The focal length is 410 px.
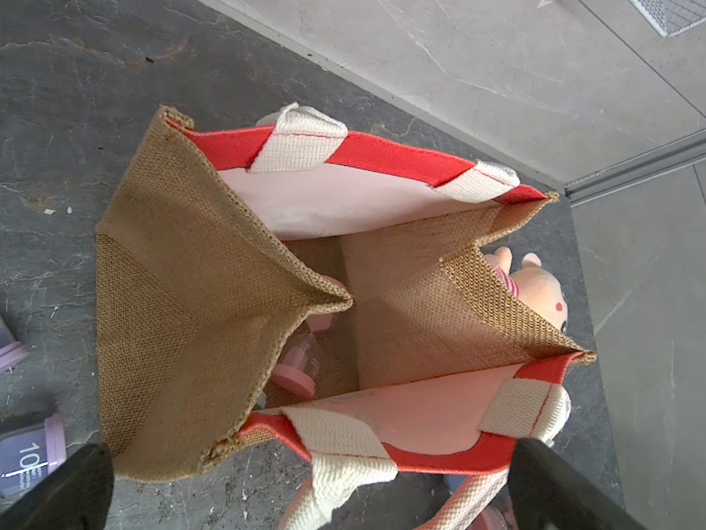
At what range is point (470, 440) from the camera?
0.220m

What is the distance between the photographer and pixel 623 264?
0.805 meters

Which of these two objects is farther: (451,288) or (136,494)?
(136,494)

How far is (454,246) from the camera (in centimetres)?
28.4

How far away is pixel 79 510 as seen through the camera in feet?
0.269

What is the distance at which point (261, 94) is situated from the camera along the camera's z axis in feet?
1.495

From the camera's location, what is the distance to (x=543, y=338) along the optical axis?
26.3 cm

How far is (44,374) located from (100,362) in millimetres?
37

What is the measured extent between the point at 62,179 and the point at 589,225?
0.879m

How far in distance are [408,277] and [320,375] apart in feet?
0.487

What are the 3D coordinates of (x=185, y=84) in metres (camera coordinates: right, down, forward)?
(-0.175, -0.176, 0.401)

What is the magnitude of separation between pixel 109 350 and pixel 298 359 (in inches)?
6.34

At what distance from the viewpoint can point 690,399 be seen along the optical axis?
71.8 centimetres

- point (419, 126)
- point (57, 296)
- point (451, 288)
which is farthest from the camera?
point (419, 126)

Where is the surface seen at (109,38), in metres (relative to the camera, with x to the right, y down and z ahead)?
(-0.236, -0.205, 0.362)

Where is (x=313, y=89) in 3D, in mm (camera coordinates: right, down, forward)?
(-52, -208, 506)

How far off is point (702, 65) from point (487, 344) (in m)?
0.582

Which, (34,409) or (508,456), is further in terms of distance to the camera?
(34,409)

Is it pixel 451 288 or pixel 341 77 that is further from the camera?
pixel 341 77

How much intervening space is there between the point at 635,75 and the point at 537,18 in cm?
19.6

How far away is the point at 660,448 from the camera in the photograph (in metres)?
0.735

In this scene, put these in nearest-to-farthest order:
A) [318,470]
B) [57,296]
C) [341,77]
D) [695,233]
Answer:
[318,470] < [57,296] < [341,77] < [695,233]

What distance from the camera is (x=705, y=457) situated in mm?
699
